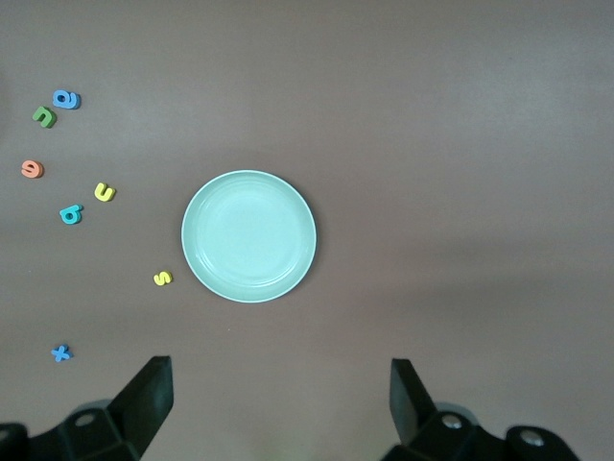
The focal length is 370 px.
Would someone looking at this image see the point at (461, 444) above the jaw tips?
No.
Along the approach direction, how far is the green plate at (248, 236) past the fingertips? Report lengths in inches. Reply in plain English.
Ignoring sideways offset, the green plate at (248, 236) is ahead of the fingertips along the gripper's axis by 16.0 inches.
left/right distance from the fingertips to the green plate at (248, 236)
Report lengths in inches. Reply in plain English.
The TCP must translate sideways to align with the green plate at (248, 236), by 3.0 inches left.
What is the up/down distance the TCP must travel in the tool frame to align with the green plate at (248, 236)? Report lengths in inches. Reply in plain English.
Viewed through the wrist-mounted camera, the green plate at (248, 236) is displaced vertically from the gripper's boresight by 0.2 inches up.
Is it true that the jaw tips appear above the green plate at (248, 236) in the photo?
No.
